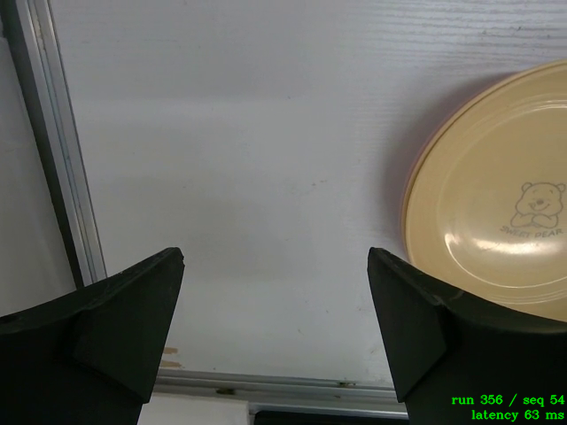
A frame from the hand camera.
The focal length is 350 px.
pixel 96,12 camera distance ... 25.4 centimeters.
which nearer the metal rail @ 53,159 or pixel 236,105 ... Pixel 236,105.
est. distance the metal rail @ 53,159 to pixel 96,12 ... 15.4 centimeters.
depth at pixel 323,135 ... 27.1 centimeters.
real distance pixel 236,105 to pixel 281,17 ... 7.0 centimeters.
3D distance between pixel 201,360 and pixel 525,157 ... 34.5 centimeters.
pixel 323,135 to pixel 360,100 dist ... 3.7 centimeters.
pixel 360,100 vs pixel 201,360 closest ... Pixel 360,100.
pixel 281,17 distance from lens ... 24.4 centimeters.
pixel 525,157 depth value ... 24.5 centimeters.
